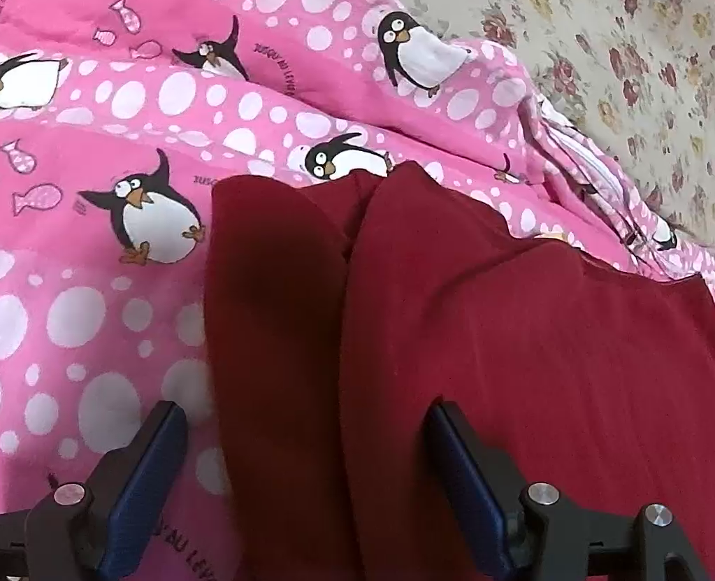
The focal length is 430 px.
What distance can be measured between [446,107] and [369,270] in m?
0.159

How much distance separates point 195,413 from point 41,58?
20.9cm

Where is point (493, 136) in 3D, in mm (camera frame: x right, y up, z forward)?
(92, 100, 261)

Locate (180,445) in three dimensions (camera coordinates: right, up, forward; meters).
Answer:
(-0.046, -0.041, 0.101)

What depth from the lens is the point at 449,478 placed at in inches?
3.71

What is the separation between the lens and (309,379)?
0.109 meters

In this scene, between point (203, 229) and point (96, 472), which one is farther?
point (203, 229)

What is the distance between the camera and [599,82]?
0.277 metres

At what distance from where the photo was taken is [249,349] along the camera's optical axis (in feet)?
0.371

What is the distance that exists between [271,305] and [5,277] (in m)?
0.090

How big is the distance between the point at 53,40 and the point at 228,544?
10.28 inches

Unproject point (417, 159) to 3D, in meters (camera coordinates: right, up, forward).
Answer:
(0.037, 0.079, 0.251)

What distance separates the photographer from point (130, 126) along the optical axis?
0.174m

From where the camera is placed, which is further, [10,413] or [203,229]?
[203,229]

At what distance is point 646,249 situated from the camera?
350mm

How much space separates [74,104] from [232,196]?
0.397ft

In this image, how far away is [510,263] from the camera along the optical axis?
168 millimetres

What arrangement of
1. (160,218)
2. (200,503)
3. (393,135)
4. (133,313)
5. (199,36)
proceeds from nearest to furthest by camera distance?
1. (200,503)
2. (133,313)
3. (160,218)
4. (199,36)
5. (393,135)

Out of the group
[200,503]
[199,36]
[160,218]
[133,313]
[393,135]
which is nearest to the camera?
[200,503]

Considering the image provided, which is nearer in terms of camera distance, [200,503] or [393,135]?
[200,503]

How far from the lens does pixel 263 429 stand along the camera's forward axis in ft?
0.333

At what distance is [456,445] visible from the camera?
0.093m

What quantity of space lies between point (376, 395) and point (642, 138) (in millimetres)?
364
